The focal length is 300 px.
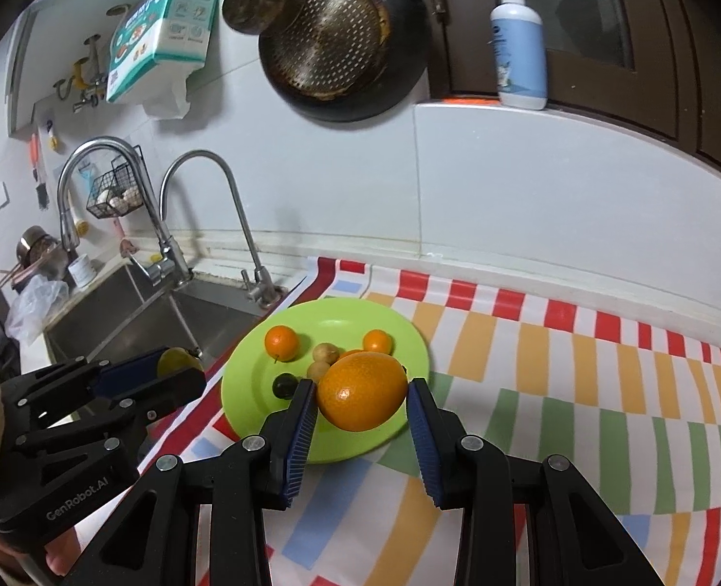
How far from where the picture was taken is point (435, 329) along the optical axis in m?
0.350

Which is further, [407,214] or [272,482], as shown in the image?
[407,214]

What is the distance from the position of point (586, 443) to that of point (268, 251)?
0.547 meters

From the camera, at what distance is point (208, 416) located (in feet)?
0.905

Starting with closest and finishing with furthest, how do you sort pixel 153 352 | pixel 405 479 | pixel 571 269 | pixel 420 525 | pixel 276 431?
pixel 276 431
pixel 153 352
pixel 420 525
pixel 405 479
pixel 571 269

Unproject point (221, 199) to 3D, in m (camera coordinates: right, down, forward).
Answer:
(-0.269, -0.185, 0.521)

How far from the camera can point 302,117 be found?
0.357 metres

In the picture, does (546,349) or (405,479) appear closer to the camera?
(405,479)

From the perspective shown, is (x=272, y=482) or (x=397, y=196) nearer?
(x=272, y=482)

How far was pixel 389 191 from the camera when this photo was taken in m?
0.377

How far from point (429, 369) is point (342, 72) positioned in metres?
0.336

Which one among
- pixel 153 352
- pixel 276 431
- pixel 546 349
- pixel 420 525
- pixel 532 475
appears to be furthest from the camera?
pixel 546 349

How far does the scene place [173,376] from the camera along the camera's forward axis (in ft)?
0.414

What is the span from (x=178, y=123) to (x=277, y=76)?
30.6cm

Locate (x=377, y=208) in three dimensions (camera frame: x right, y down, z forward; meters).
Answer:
(0.023, -0.117, 0.400)

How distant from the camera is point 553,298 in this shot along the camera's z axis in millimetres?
334

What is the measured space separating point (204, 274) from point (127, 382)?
1.603ft

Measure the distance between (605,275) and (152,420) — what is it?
0.466 metres

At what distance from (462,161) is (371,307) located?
208 millimetres

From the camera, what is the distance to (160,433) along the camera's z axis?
257 millimetres

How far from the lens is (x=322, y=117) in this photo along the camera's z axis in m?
0.330

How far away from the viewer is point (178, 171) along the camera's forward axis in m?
0.525

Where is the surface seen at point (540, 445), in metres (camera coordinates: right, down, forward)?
(0.161, 0.134, 0.208)
